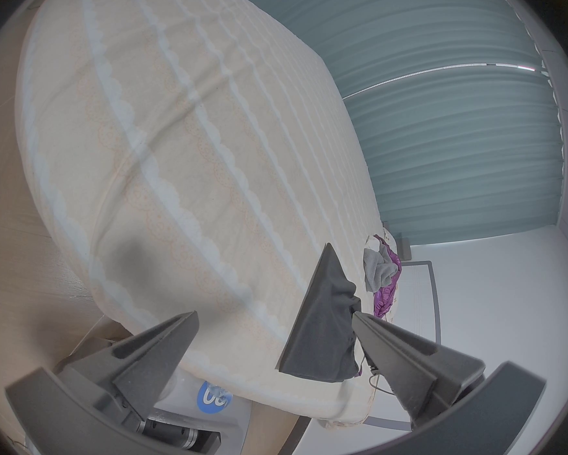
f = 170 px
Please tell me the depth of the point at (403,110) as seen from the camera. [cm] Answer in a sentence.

The camera is 106.2 centimeters from the point at (403,110).

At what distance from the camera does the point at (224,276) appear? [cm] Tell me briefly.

14.3 centimeters or so.

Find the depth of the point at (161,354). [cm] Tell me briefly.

Looks like 5.1 centimeters.

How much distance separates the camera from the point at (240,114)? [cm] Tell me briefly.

18.5 centimeters from the camera.

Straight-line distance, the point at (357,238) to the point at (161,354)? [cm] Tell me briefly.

roughly 57.2 centimeters

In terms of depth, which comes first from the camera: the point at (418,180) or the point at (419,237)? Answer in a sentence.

It's the point at (418,180).

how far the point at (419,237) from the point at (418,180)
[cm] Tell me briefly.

Approximately 67.5 centimeters.

